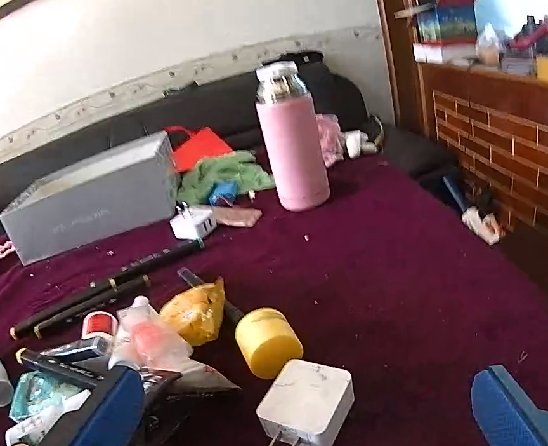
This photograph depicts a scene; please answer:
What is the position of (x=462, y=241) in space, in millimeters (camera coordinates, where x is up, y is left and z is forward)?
(-15, -180, 344)

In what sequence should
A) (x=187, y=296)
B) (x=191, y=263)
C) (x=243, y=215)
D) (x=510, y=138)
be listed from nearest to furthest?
(x=187, y=296) < (x=191, y=263) < (x=243, y=215) < (x=510, y=138)

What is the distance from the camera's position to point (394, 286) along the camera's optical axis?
31.4 cm

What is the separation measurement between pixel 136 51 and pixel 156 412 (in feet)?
5.606

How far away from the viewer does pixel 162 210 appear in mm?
558

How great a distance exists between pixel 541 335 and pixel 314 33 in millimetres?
1733

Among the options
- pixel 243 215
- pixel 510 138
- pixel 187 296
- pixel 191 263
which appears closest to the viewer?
pixel 187 296

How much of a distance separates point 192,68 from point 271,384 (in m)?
1.646

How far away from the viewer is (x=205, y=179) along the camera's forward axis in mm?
624

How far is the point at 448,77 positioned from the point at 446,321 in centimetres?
104.6

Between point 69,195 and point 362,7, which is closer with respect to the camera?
point 69,195

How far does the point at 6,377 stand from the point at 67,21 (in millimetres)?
1719

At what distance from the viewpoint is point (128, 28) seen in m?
1.519

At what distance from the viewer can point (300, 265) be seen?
1.242 feet

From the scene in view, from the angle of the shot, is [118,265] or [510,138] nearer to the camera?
[118,265]

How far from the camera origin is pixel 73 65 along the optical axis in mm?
1526

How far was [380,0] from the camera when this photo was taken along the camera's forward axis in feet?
4.624

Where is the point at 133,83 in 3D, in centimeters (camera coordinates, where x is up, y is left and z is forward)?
(63.6, 63.9, 161.7)

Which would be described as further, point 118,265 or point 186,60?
point 186,60

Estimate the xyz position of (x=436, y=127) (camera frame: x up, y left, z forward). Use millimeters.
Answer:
(343, -557, 1253)

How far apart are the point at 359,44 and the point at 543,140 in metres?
1.187

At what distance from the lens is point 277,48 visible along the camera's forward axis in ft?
5.464

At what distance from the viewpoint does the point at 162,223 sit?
54.9 cm
